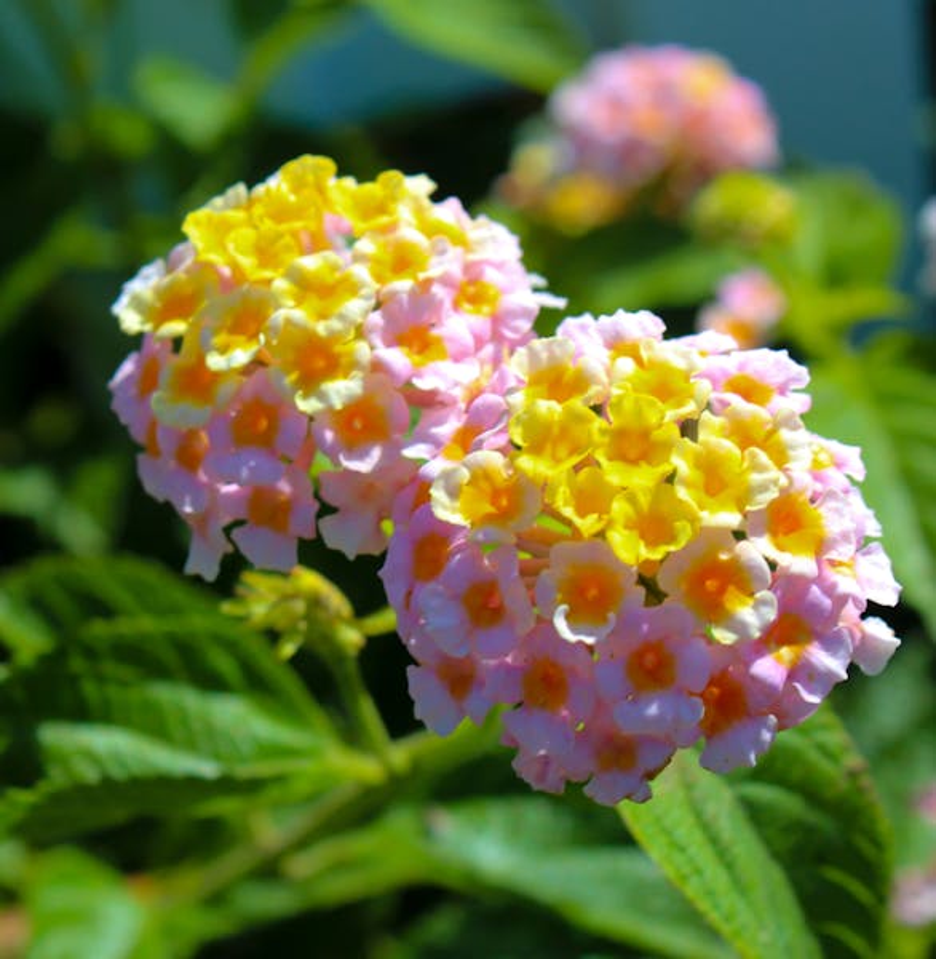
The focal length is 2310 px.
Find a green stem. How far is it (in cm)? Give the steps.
Pixel: (336, 812)
Edges: (160, 902), (495, 726)
Size in pixels = √((495 - 160)² + (902 - 726)²) = 378 px
Real size ≈ 3.2 cm
Distance = focal length · real size / size in pixels = 2310 · 3.2 / 378 = 19.6 cm
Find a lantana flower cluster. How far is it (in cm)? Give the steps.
Pixel: (641, 561)
Edges: (411, 667), (861, 465)
Size in pixels = √((861 - 411)² + (667 - 465)²) = 493 px
Real size ≈ 3.1 cm
Distance = focal length · real size / size in pixels = 2310 · 3.1 / 493 = 14.5 cm
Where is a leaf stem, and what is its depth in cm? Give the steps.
Pixel: (360, 704)
Edges: (331, 643), (392, 772)
Size in pixels = √((392 - 331)² + (772 - 643)²) = 143 px
Real size ≈ 1.1 cm
Distance = focal length · real size / size in pixels = 2310 · 1.1 / 143 = 17.8 cm
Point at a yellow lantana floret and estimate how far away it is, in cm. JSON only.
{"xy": [721, 585], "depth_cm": 14.2}
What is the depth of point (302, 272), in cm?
15.2
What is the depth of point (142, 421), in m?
0.16
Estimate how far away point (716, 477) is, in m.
0.14
